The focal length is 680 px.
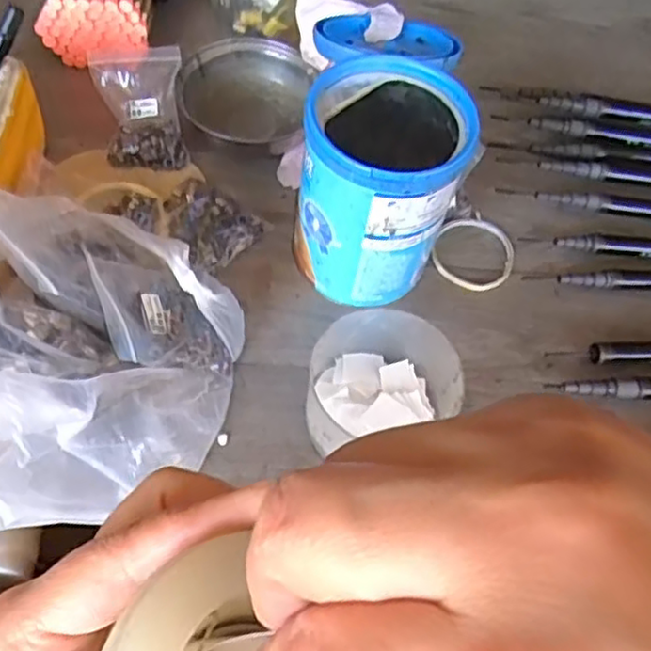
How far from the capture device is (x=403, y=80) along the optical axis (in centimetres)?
54.2

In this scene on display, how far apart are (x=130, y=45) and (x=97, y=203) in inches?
8.06

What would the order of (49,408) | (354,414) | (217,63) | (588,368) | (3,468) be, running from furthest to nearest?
1. (217,63)
2. (588,368)
3. (354,414)
4. (3,468)
5. (49,408)

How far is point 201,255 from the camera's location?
610 mm

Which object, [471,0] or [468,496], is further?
[471,0]

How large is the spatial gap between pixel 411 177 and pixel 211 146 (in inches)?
11.46

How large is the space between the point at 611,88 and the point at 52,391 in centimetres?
73.3

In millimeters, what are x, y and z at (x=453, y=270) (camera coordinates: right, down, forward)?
(122, -52, 645)

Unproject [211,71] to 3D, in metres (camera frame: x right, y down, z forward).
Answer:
(-0.120, -0.265, 0.707)

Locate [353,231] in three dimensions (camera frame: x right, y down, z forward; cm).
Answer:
(2.2, -7.3, 52.9)

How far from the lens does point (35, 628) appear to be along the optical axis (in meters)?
0.16

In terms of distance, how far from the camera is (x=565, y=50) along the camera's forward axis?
0.83 meters

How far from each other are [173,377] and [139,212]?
17.8 centimetres

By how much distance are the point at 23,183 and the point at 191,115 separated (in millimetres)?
192

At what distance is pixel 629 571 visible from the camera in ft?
0.28

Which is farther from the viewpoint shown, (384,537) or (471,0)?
(471,0)

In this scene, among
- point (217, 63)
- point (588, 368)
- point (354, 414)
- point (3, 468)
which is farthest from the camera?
point (217, 63)

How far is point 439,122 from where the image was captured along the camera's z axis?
22.02 inches

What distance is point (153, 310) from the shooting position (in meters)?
0.52

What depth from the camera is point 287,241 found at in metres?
0.64

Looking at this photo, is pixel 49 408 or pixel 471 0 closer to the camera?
pixel 49 408

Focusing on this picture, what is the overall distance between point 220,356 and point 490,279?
10.56 inches

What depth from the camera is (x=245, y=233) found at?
0.62 metres
